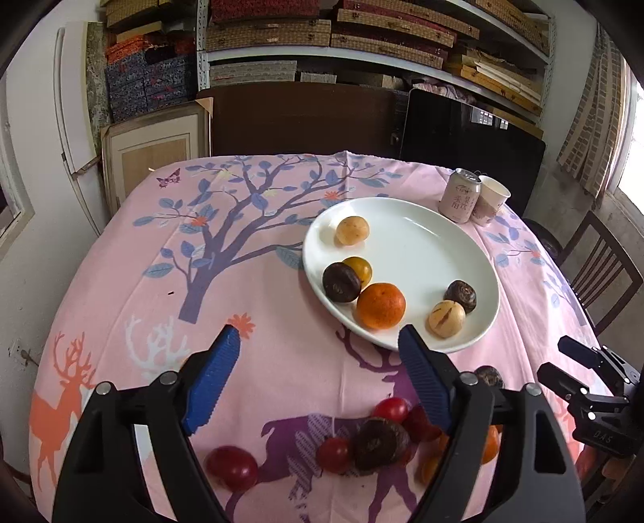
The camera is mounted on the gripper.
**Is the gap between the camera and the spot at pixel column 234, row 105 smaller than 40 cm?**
No.

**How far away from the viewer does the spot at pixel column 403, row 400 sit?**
17.8 cm from the camera.

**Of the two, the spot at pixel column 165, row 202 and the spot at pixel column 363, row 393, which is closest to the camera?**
The spot at pixel column 363, row 393.

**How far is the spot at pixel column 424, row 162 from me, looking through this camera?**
It's roughly 101.8 cm from the lens.

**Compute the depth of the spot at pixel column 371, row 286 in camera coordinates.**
23.3 cm or so.

